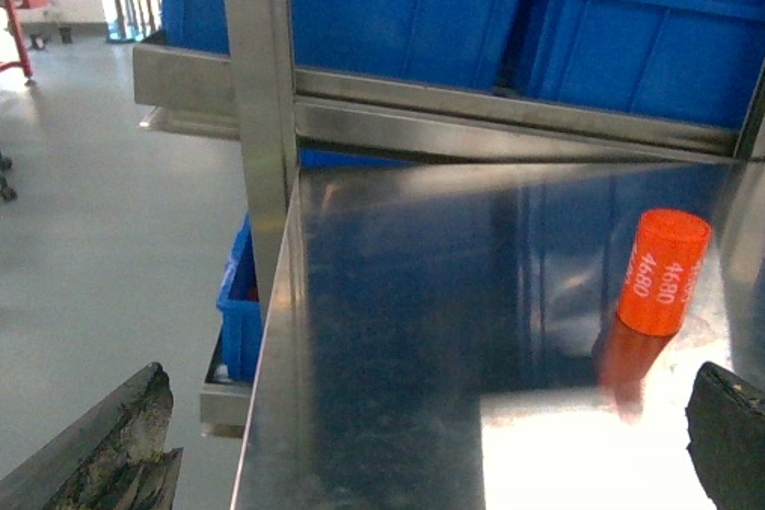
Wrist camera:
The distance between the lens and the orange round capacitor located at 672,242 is 408 mm.
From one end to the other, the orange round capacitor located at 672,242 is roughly 91 mm.
